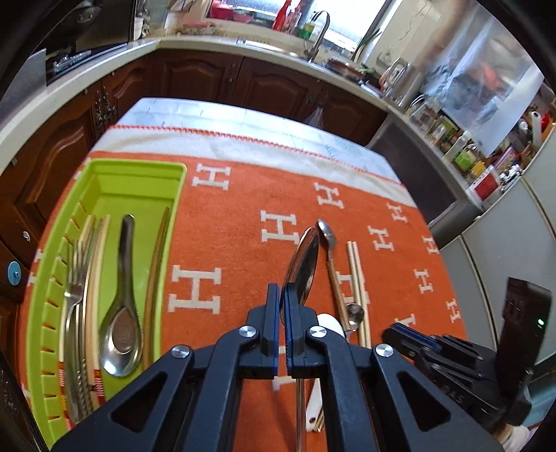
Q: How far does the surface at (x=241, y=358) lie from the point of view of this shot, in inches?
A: 3 inches.
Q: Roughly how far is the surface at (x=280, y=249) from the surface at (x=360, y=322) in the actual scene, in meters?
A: 0.12 meters.
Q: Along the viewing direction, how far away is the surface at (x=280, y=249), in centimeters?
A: 23 centimeters.
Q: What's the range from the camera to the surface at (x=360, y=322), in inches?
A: 8 inches.
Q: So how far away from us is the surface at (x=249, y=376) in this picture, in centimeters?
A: 7 centimeters.
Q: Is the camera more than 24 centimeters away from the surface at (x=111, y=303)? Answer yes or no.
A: No.
